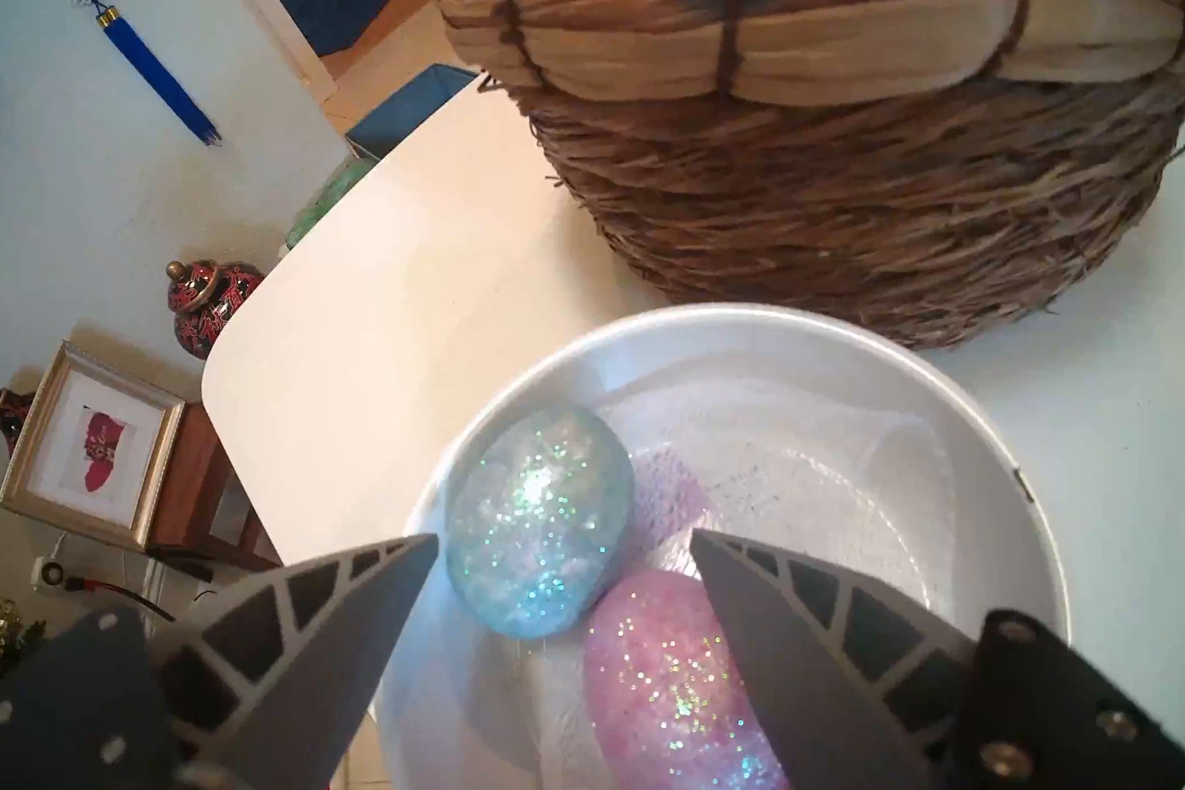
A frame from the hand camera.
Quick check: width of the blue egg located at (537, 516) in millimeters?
Approximately 49 mm
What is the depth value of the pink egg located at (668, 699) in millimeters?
Approximately 92 mm
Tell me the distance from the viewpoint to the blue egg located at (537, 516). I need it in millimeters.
Approximately 112 mm
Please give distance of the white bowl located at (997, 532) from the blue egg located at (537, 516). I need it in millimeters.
Approximately 91 mm
